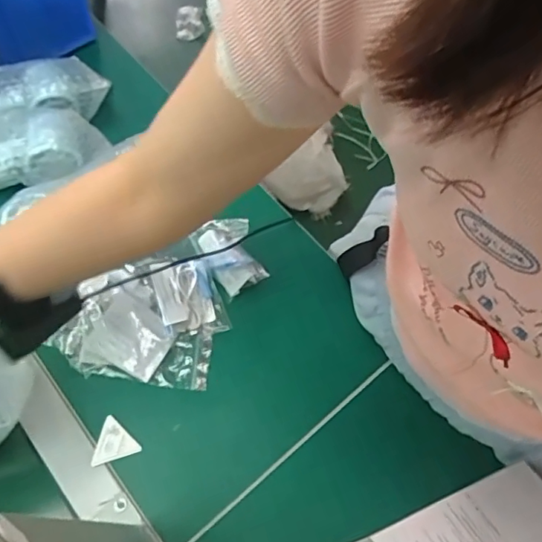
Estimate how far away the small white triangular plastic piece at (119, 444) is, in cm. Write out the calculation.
Edges: (90, 464), (141, 446)
True size ≈ 4.8 cm
Size in pixels = √((141 − 90)² + (464 − 446)²) = 54 px
Focal length ≈ 530 px
Distance from the camera = focal length × true size ÷ size in pixels = 530 × 4.8 ÷ 54 = 47.1 cm
